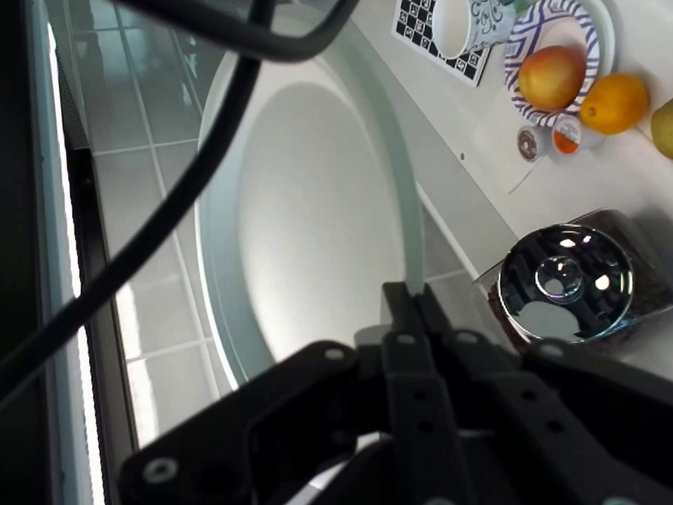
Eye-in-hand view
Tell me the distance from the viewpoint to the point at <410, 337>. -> approx. 128mm
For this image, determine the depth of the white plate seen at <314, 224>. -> approx. 235mm
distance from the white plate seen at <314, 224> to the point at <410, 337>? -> approx. 116mm
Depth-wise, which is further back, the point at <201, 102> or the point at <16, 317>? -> the point at <201, 102>
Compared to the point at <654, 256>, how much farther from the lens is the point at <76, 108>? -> approx. 386mm
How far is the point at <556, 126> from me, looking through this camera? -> approx. 670mm
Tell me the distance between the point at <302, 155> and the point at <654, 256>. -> approx. 496mm
